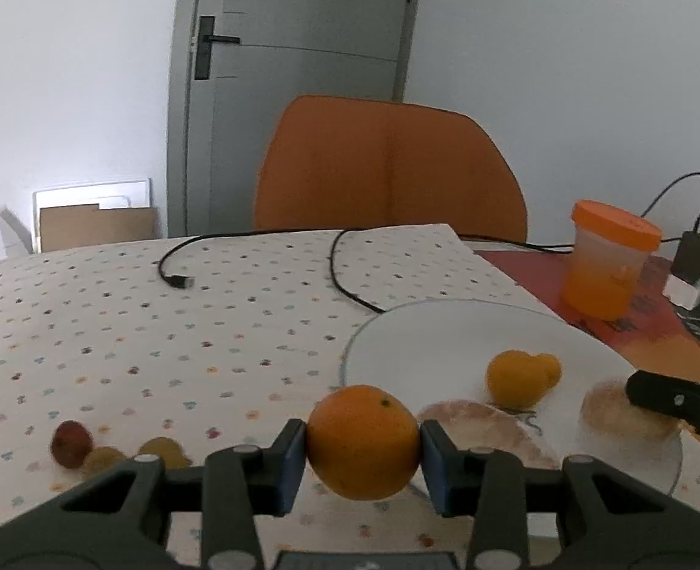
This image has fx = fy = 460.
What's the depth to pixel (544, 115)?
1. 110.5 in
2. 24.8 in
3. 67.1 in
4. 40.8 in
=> 4.
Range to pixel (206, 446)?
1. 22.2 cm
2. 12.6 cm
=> 1.
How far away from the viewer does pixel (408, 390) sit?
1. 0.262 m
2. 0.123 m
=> 1.
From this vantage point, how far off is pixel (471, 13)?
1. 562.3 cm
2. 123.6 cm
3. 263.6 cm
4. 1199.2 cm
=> 2.
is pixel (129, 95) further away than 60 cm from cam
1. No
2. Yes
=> 2.
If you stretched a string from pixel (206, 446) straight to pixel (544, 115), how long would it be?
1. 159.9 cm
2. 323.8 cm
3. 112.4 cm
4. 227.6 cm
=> 3.
